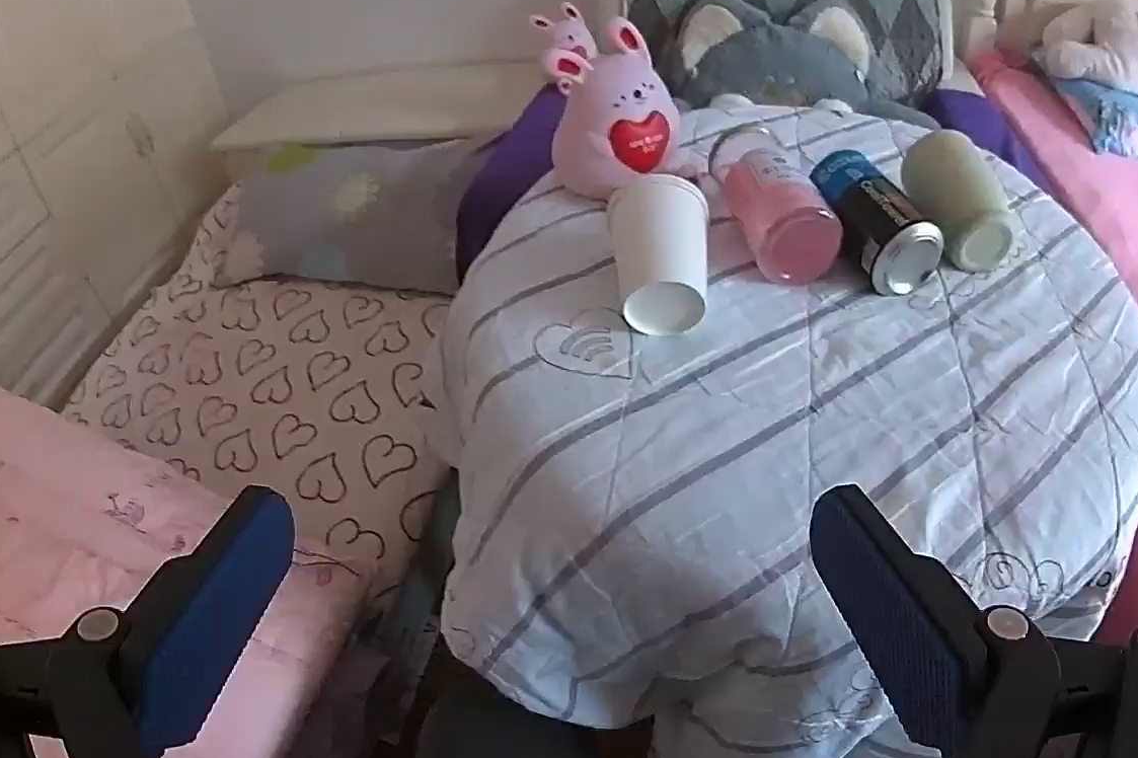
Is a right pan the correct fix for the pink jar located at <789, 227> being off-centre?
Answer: Yes
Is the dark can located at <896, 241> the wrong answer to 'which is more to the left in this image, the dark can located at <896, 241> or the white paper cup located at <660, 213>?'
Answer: Yes
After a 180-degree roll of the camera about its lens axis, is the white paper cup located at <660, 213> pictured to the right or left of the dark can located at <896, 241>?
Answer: Right
